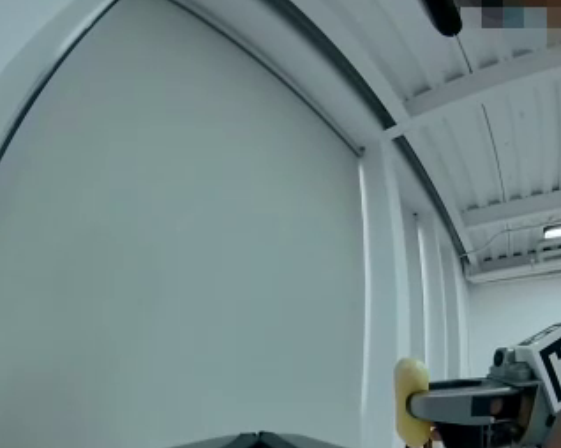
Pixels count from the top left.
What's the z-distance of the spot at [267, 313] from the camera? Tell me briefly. Approximately 0.82 metres.
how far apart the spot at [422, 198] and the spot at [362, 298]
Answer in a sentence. I'd say 1.34 metres.
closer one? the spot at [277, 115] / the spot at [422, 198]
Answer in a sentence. The spot at [277, 115] is in front.
